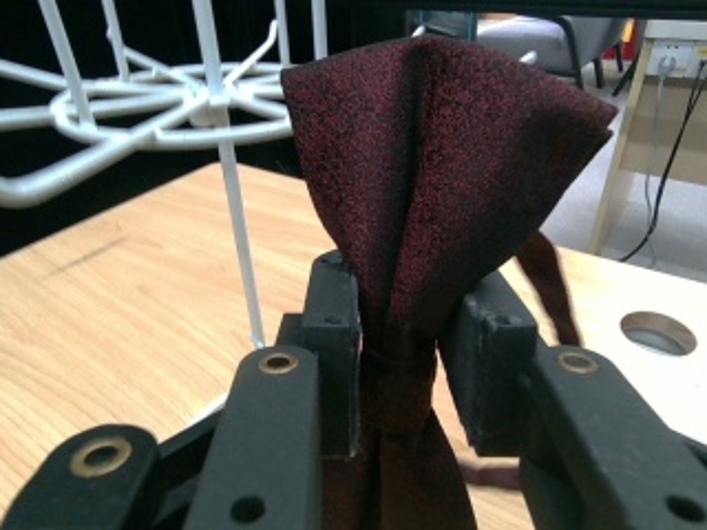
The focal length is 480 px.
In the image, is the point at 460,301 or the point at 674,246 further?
the point at 674,246

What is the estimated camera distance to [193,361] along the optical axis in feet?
1.121

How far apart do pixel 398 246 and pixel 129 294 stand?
384mm

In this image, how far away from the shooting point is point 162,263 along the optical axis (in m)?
0.451

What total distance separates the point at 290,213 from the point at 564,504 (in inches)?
18.72

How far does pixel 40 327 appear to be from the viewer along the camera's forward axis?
382 millimetres

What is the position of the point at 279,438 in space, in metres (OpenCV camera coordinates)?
(-0.009, 0.020, 0.056)

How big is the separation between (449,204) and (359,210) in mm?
16

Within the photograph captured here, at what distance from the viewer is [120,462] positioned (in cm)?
5.7

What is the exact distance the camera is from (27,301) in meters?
0.413

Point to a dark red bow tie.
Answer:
(423, 166)

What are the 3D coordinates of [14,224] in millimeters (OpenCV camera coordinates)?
(-552, -67, 786)

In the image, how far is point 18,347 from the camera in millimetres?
364

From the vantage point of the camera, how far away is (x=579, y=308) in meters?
0.374

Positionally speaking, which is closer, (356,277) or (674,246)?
(356,277)

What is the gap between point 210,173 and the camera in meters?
0.633

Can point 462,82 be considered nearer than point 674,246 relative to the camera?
Yes

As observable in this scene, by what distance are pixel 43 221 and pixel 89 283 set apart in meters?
0.504
